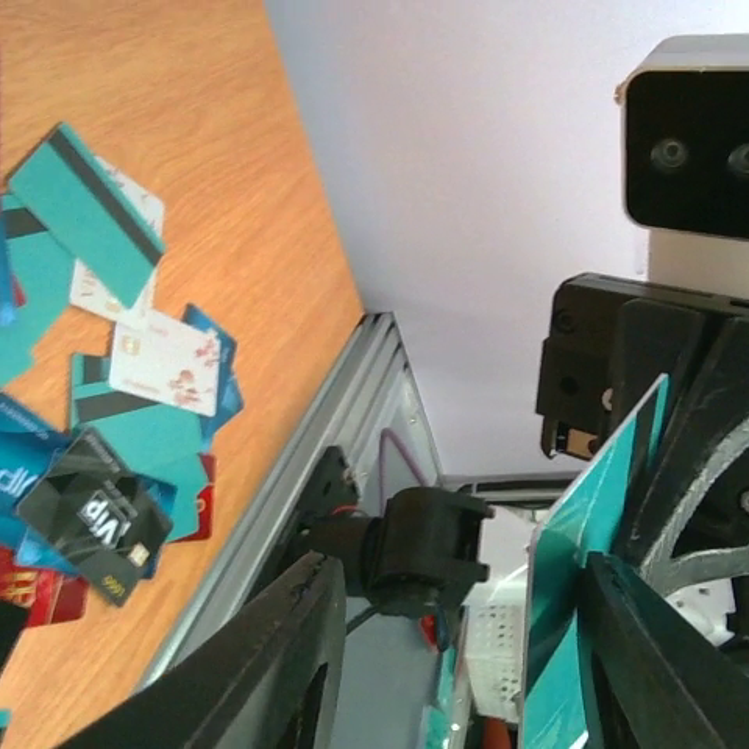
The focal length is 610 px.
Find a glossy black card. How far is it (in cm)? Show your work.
Pixel: (92, 507)
Opposite edges: (65, 556), (140, 478)
Size in the image = sqrt((140 - 65)^2 + (556 - 478)^2) = 108 px
Real size ≈ 5.3 cm
Distance from the camera = focal length * real size / size in the image = 610 * 5.3 / 108 = 29.9 cm
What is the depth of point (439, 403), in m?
0.793
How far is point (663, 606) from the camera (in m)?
0.074
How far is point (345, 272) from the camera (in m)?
0.617
